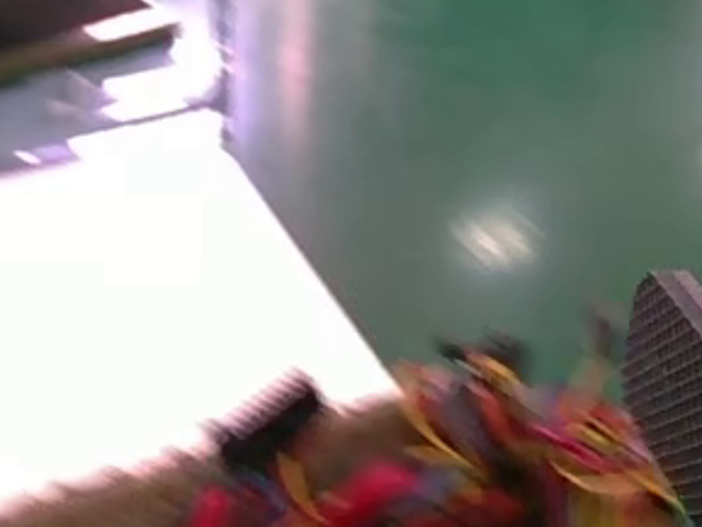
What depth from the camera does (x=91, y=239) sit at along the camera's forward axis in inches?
39.34

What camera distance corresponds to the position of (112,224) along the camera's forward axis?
102.1cm

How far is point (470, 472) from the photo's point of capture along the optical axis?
420 mm

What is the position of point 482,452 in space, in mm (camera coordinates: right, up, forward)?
(49, -73, 423)

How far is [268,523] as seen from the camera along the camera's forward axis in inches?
16.41

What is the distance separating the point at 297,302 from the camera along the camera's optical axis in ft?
3.134

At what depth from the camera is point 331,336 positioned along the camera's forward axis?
0.919 metres

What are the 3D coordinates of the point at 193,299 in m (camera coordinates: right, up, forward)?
(-0.143, -0.032, 0.941)

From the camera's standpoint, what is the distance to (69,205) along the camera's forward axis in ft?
3.434

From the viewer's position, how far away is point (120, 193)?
107.0cm

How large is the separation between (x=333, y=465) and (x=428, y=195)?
157.0 centimetres

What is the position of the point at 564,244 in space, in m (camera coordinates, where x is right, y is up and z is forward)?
(0.364, 0.035, 1.912)

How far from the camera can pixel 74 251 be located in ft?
3.225
